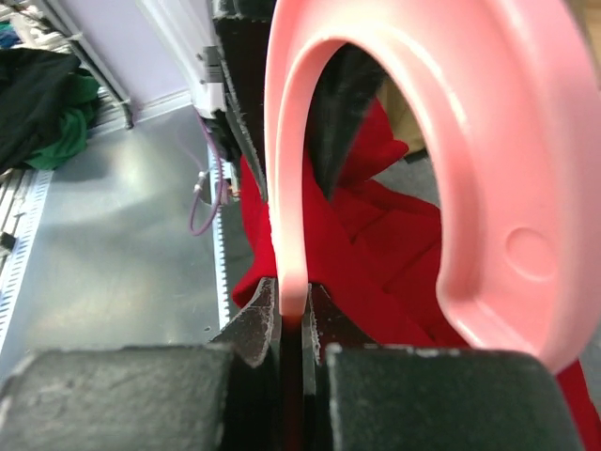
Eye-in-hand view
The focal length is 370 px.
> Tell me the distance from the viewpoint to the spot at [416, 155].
roughly 54.4 centimeters
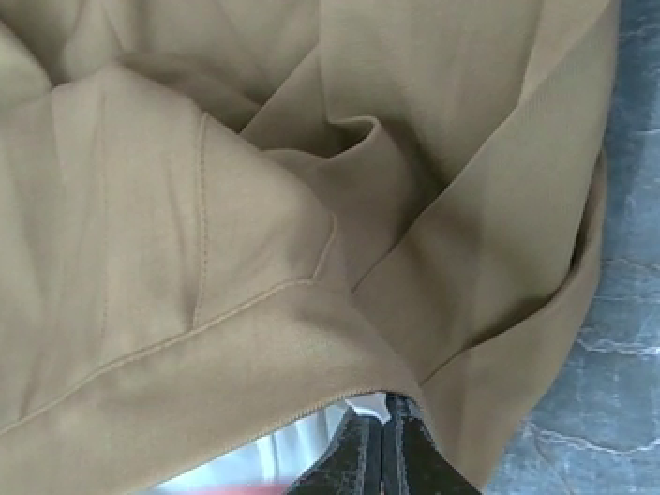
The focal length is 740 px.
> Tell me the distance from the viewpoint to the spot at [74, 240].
roughly 26.4 centimeters
